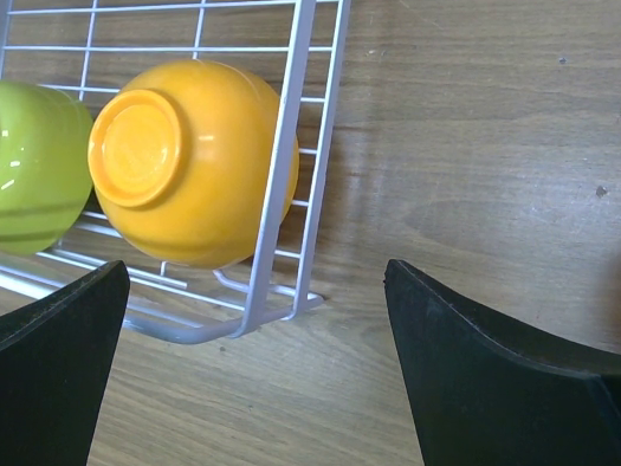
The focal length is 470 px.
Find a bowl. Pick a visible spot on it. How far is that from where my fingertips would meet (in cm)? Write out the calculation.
Where the fingertips would meet: pixel (253, 273), depth ≈ 14.9 cm
Bowl: pixel (181, 143), depth ≈ 19.3 cm
Ahead = object depth − fingertip depth = 19.3 − 14.9 = 4.4 cm
Right of the fingertips ≈ -3.2 cm
Down from the fingertips ≈ -4.8 cm
Total distance = √(ahead² + right² + down²) = √(4.4² + (-3.2)² + (-4.8)²) = 7.3 cm
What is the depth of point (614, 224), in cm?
21.8
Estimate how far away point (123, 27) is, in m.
0.346
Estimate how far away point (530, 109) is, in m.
0.236
